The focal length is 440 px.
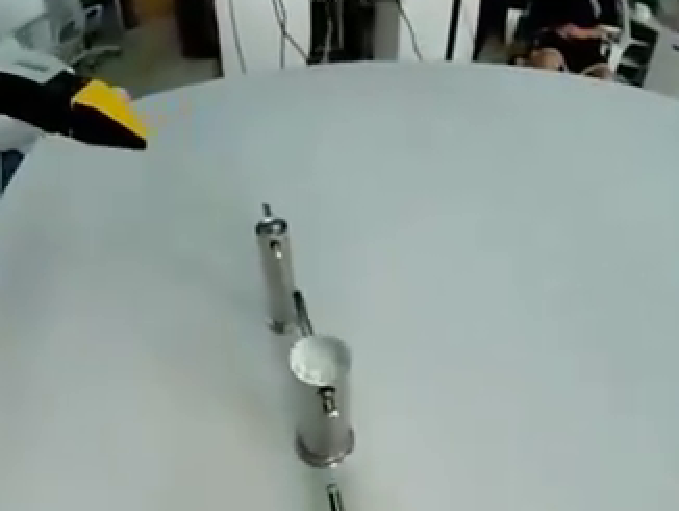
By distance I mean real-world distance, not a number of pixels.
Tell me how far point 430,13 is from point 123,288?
2000 mm

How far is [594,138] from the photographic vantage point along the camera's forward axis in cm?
42.7

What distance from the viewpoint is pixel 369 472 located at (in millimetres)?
167

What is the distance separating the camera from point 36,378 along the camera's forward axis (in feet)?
0.65

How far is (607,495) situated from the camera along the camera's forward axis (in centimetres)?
15.3

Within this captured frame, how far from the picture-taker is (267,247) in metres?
0.18

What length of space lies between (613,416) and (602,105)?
0.51 meters

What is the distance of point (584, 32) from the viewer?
174.2cm

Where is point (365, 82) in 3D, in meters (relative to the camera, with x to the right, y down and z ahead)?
(0.030, -0.205, 0.490)

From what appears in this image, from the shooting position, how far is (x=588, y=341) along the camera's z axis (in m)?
0.22

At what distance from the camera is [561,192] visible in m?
0.33

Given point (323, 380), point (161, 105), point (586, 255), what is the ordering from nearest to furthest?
point (323, 380), point (586, 255), point (161, 105)

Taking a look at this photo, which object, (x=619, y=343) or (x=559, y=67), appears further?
(x=559, y=67)

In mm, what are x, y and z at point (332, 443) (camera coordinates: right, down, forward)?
(-3, 70, 155)

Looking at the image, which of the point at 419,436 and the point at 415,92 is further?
the point at 415,92

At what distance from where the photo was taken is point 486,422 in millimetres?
184

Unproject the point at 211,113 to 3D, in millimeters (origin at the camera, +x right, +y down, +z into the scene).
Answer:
(-130, -153, 433)

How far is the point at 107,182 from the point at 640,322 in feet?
1.37

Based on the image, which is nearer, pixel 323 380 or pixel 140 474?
pixel 323 380

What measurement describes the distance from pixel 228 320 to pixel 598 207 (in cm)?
29.8

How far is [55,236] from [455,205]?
0.986 ft

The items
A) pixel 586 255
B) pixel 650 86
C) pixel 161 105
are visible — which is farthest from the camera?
pixel 650 86

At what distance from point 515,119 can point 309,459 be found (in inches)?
16.06
